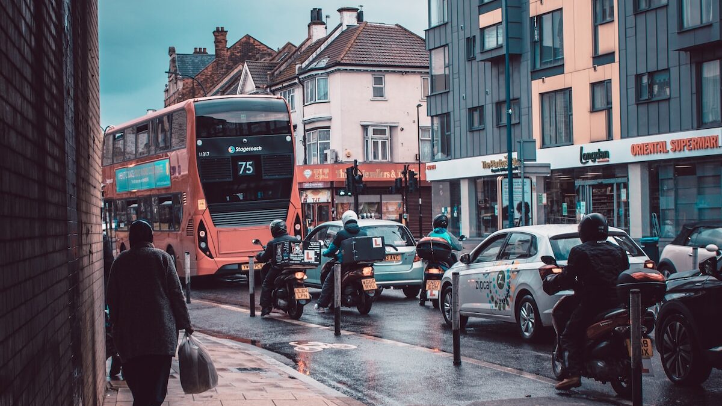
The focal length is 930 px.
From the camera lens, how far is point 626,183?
34.2 m

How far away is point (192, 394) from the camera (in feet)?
28.5

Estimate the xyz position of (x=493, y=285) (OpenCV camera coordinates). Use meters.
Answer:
(1.88, 1.17, 13.09)

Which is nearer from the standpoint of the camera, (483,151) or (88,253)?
(88,253)

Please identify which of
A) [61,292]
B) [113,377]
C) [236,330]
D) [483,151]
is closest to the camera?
[61,292]

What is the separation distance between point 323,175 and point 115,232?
29.6 meters

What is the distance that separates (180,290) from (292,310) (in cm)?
901

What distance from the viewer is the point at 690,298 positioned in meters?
8.87

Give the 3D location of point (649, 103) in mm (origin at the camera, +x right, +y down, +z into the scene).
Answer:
(10200, -3510, 32719)

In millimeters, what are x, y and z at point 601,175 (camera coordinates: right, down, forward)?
(9237, -1040, 35562)

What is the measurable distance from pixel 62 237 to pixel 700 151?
93.4 ft

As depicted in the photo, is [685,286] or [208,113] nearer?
[685,286]

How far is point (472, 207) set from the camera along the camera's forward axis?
147ft

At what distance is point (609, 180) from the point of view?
3522 centimetres

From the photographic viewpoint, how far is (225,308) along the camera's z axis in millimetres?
18516

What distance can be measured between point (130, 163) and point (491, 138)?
65.6ft

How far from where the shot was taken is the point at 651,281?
7719 millimetres

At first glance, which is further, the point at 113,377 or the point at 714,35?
the point at 714,35

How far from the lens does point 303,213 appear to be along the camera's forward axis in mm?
62031

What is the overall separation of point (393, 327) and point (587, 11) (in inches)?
960

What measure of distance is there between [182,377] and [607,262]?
151 inches

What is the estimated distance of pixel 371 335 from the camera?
13586mm

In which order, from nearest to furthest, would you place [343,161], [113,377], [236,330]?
[113,377] < [236,330] < [343,161]
